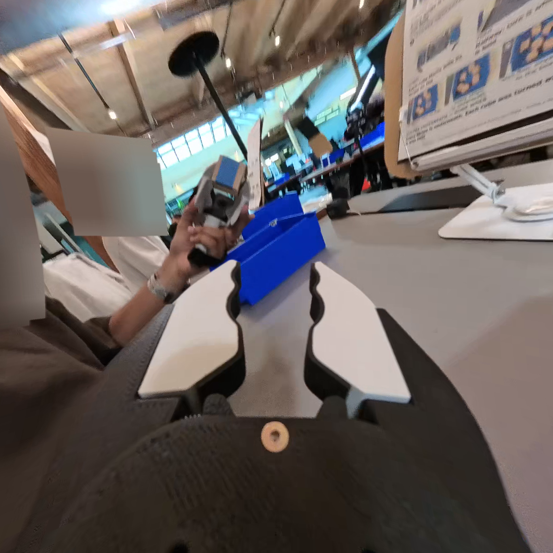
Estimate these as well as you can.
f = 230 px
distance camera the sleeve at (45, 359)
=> approximately 0.255 m
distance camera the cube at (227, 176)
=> approximately 0.331 m
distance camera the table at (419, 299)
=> approximately 0.312 m
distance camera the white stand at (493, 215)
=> approximately 0.379 m
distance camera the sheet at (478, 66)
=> approximately 0.270 m
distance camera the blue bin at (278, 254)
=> approximately 0.561 m
